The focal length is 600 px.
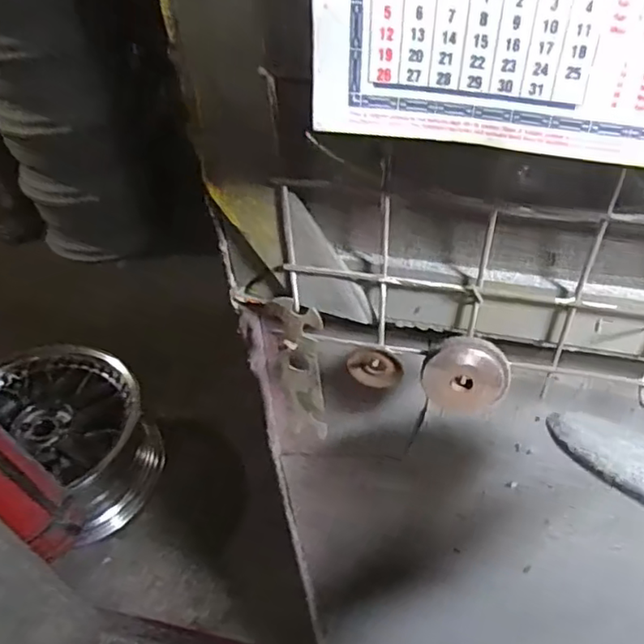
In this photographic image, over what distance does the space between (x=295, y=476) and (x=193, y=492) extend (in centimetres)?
98.4

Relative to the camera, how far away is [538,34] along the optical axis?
194mm

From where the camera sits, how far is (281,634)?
48.73 inches

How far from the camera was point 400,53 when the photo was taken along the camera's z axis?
0.685 ft

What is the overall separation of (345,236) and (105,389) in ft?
4.15

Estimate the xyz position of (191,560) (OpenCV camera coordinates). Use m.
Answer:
(-0.296, 0.549, 1.374)

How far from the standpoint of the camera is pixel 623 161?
20.6cm

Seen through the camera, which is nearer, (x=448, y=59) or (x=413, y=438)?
(x=448, y=59)

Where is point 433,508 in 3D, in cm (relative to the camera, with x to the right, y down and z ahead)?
(11.0, 18.2, 56.6)

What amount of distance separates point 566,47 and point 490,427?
1.087 feet

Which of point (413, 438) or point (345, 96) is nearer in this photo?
point (345, 96)

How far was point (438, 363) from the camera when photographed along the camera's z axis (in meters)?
0.35

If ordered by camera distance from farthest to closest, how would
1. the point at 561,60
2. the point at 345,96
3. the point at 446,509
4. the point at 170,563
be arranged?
1. the point at 170,563
2. the point at 446,509
3. the point at 345,96
4. the point at 561,60

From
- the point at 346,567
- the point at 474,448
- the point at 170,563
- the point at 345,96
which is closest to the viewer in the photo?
the point at 345,96

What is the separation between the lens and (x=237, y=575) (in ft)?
4.37

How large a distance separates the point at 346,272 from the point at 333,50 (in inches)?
5.82

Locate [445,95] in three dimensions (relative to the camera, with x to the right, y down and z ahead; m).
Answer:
(0.044, -0.078, 0.212)

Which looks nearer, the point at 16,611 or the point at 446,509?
the point at 446,509

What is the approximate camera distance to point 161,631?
1288 millimetres

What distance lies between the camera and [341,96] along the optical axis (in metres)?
0.22

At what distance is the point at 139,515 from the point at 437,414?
1196mm

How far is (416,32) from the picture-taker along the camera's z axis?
0.669 feet

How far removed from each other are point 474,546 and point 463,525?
0.04m
